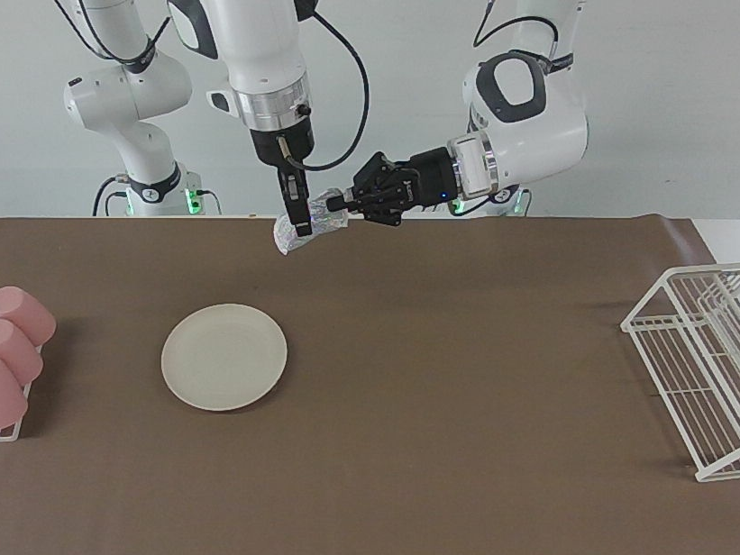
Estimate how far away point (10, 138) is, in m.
1.762
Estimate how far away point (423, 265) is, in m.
1.172
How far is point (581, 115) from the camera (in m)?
0.709
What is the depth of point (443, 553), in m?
0.836
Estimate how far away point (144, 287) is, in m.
1.120
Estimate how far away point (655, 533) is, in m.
0.856
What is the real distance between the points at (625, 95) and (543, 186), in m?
0.394
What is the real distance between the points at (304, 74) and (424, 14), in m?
1.095
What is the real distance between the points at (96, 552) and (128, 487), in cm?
10.2
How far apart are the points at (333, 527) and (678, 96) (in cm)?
175.3
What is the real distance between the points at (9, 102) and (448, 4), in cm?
131.0
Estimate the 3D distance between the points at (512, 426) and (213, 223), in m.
0.748
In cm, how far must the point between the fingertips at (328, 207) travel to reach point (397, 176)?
10.8
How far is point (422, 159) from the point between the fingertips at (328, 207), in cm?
14.5
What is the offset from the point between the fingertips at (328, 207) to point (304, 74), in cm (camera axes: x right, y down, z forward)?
-2.7, -10.9, -18.0
